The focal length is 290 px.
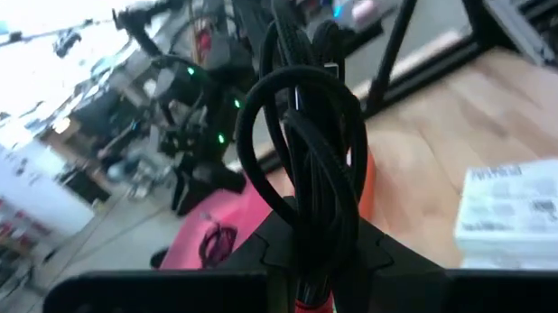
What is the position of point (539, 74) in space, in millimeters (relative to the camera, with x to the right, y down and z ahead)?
(359, -113, 394)

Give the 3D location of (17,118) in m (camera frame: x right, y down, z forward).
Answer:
(-3.640, -0.527, 4.086)

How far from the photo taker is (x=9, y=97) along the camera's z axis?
398.7 centimetres

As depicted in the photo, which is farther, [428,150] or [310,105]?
[428,150]

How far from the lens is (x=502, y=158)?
334 mm

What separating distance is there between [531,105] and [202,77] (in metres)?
0.43

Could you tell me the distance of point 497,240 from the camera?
23.7 centimetres

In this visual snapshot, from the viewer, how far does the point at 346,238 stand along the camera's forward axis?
2.80 inches

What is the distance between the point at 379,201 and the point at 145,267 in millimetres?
2871

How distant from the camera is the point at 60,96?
4.20 meters

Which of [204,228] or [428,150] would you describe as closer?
[428,150]

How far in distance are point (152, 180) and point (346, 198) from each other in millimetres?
4582

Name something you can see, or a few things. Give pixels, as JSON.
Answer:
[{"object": "coiled cable", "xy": [303, 156]}]

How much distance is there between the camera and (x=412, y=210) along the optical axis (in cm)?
35.9

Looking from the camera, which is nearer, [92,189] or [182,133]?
[182,133]

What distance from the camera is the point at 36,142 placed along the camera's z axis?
14.157 feet

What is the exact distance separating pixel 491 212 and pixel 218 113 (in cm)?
34.9

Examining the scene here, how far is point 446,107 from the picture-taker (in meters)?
0.46
